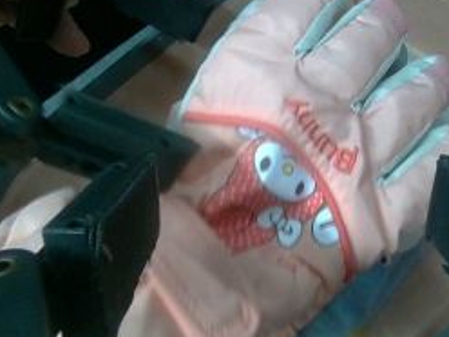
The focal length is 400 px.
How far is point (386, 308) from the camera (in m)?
0.191
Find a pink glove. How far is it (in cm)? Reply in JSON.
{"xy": [296, 202], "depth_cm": 13.4}
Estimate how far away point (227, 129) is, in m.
0.136
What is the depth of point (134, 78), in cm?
21.8
